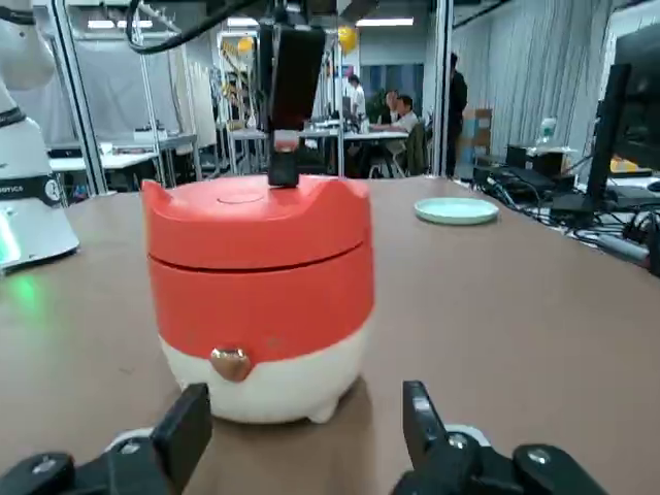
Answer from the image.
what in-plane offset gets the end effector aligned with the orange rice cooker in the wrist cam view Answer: Left 3.4 cm, then up 3.2 cm
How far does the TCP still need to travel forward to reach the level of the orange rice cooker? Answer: 9.4 cm
